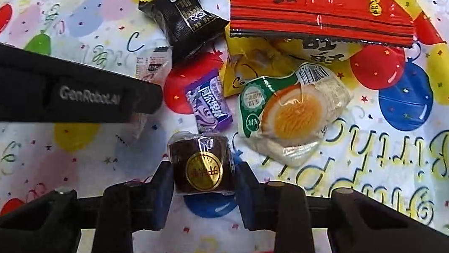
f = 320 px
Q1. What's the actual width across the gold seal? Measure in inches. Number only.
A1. 0.6

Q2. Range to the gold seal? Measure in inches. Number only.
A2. 5.5

